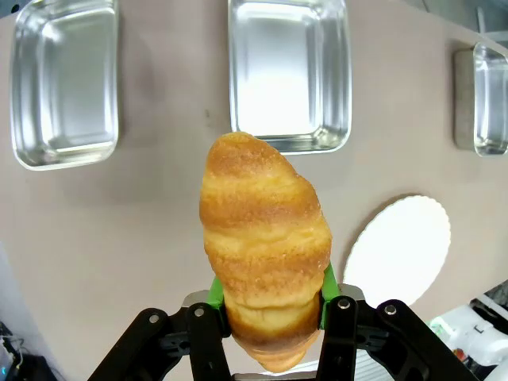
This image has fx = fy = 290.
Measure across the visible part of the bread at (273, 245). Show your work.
True span: about 5.0 cm
Edge pixels: (212, 266), (328, 228)
Span in the image = sqrt((328 - 212)^2 + (266 - 228)^2) = 122 px
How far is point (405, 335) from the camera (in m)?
0.085
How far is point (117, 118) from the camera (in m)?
0.287
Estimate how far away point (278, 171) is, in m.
0.107
